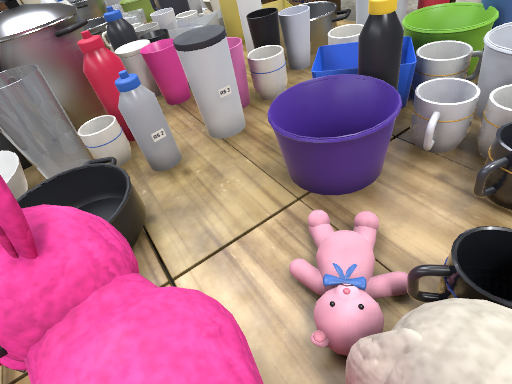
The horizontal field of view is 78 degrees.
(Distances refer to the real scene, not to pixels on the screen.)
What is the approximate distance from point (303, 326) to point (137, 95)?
42.0 centimetres

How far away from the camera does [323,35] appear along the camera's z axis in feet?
2.716

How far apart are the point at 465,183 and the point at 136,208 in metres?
0.461

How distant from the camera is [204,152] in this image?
0.608 metres

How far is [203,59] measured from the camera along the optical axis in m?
0.524

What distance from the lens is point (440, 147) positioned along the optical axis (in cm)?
46.6

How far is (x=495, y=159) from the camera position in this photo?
0.360 metres

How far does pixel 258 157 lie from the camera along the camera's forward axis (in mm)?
561

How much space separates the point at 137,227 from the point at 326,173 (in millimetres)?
281

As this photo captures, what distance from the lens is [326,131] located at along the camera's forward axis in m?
0.553

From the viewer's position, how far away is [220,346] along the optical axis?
8.50 inches

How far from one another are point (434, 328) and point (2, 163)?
2.444ft

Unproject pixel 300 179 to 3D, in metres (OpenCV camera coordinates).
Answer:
(0.066, -0.018, 0.464)

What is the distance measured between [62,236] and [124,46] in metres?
0.739

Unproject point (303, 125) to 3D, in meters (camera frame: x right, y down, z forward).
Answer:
(0.081, -0.114, 0.537)

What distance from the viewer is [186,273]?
0.407 meters

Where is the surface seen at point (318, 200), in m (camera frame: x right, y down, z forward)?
(0.091, 0.012, 0.454)

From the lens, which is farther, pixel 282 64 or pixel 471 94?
pixel 282 64

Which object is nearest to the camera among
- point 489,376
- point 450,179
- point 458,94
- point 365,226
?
point 489,376

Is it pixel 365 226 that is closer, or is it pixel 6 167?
pixel 365 226

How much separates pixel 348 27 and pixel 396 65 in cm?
33.3

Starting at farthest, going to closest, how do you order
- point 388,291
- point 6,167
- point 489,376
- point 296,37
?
point 296,37 → point 6,167 → point 388,291 → point 489,376

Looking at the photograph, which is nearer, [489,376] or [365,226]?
[489,376]
